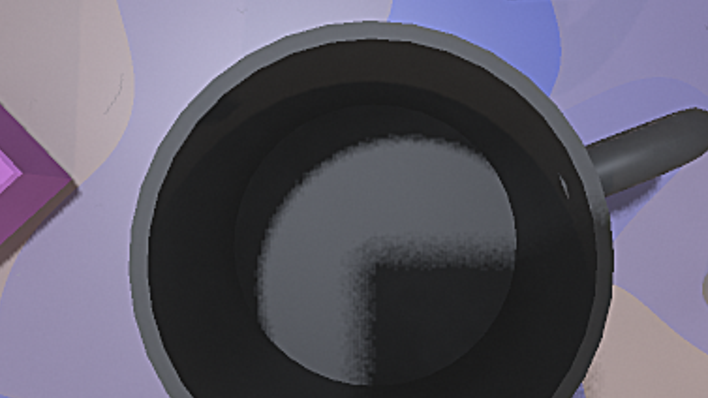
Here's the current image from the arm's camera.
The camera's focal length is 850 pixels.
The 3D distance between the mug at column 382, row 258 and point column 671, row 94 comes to 9 cm.
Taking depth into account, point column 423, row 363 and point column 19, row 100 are 13 cm apart.
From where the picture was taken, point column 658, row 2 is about 23 cm away.
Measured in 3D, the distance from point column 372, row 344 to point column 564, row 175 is 9 cm.
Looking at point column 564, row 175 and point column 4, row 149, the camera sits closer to point column 564, row 175.
